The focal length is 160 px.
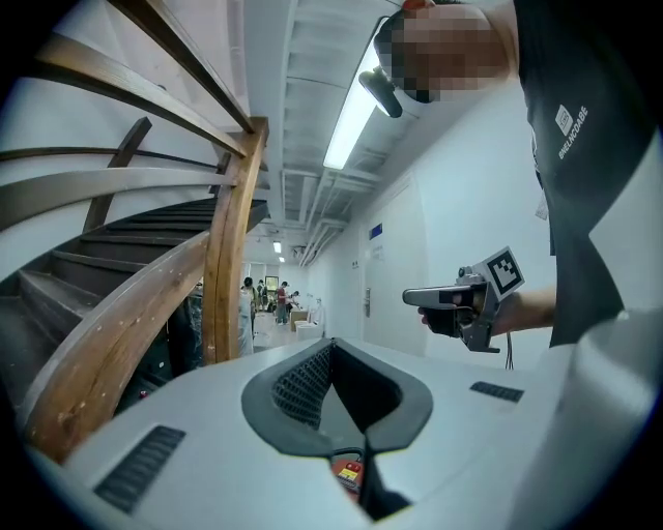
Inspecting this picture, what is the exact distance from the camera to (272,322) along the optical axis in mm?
3820

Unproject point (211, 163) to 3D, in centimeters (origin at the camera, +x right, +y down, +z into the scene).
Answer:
(-209.5, -177.6, 207.3)

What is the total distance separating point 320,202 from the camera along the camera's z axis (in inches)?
88.20

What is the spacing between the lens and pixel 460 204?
80.9 centimetres

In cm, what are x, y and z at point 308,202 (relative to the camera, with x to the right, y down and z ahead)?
(-32.8, -86.0, 207.9)

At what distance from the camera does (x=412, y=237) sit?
1.225m

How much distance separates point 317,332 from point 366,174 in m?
3.207

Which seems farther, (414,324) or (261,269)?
(261,269)

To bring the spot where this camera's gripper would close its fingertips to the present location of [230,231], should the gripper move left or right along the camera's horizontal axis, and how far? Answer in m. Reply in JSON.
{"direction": "left", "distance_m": 0.534}

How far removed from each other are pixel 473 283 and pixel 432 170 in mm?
1238

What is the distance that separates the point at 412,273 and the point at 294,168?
1779 millimetres

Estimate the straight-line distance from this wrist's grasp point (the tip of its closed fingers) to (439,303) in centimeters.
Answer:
18.2

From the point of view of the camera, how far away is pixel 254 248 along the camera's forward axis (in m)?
3.675

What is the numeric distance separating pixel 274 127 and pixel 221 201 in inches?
31.62

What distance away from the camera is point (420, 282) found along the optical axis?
113.7cm

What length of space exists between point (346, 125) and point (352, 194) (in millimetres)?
1261

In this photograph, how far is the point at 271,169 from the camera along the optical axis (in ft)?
4.791

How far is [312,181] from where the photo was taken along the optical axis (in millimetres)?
1673

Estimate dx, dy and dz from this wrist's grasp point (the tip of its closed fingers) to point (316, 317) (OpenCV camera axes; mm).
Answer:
(-374, 1203, 3503)

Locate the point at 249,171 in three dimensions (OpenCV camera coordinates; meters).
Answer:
(-0.486, -0.549, 0.786)

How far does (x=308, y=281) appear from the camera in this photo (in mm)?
4160

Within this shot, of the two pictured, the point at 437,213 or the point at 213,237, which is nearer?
the point at 213,237

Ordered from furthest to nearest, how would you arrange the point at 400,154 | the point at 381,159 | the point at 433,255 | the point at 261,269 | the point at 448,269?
1. the point at 261,269
2. the point at 381,159
3. the point at 400,154
4. the point at 433,255
5. the point at 448,269

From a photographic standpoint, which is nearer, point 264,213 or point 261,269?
point 264,213

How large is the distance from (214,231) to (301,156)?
54.77 inches

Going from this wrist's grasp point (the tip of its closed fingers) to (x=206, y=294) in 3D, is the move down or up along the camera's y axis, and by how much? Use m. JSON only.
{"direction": "down", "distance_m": 0.098}

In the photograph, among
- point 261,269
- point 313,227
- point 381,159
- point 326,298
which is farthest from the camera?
point 261,269
